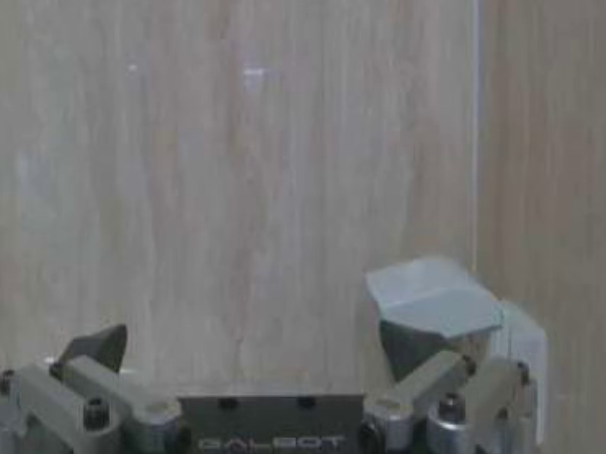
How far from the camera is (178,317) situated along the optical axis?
0.60 metres

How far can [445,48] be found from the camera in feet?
1.97

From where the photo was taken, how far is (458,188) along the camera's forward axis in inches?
24.29

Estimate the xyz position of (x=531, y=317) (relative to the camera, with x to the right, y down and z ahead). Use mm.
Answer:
(210, 62, 531)

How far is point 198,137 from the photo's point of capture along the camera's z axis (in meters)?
0.58

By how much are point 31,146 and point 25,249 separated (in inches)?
3.49

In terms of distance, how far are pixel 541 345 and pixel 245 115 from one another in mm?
329

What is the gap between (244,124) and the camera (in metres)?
0.59

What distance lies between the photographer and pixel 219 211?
594 millimetres

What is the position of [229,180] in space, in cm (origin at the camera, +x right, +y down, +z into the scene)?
(-8.3, -4.0, 59.1)

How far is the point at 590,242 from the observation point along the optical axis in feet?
1.47

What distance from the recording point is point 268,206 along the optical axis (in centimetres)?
59.9

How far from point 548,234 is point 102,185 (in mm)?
449

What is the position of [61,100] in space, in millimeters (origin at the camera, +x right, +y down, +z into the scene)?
(-270, -106, 562)

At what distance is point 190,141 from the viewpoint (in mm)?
582

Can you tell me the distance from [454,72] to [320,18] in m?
0.15

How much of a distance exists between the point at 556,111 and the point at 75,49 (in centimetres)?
47.8

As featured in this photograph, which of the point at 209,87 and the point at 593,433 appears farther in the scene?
the point at 209,87

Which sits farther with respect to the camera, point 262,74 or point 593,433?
point 262,74

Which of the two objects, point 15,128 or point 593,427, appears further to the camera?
point 15,128

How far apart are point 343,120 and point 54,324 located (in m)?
0.37
